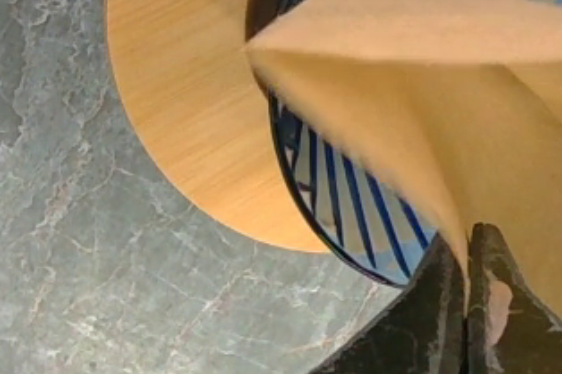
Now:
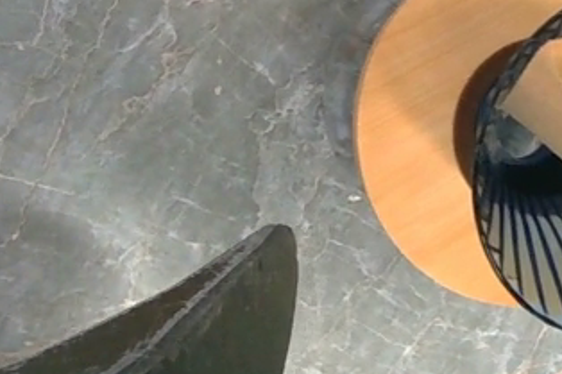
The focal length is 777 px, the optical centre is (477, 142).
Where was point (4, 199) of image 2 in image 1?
out of view
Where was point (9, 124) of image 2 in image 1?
out of view
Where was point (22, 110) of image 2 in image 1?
out of view
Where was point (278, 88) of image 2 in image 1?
out of view
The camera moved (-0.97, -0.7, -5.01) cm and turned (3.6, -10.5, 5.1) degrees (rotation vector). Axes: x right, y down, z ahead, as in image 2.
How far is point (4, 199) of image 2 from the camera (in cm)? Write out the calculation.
In image 1: out of view, so can't triangulate
Depth ≈ 29.8 cm
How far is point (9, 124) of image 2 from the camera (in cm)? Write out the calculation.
In image 1: out of view, so can't triangulate
Depth ≈ 29.6 cm
